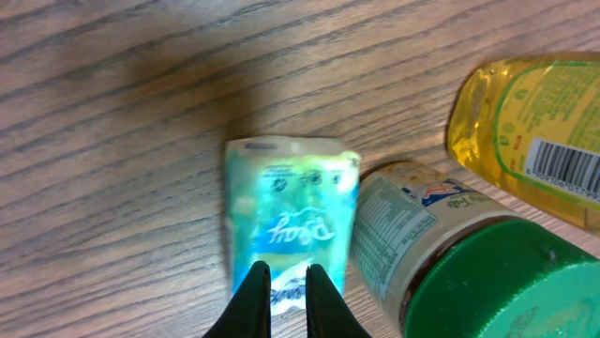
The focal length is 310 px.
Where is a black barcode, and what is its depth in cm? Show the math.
Pixel: (561, 164)
Opposite edges: (560, 187), (570, 146)
Size in the image = sqrt((570 - 560)**2 + (187 - 146)**2) = 42 px
Physical size ~ 1.5 cm
Distance from the camera = focal length * physical size / size in the image = 310 * 1.5 / 42 = 11.1 cm
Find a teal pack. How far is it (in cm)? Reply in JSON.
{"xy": [291, 174], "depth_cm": 10.9}
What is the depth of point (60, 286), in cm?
12.8
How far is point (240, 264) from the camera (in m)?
0.12
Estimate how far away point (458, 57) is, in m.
0.15
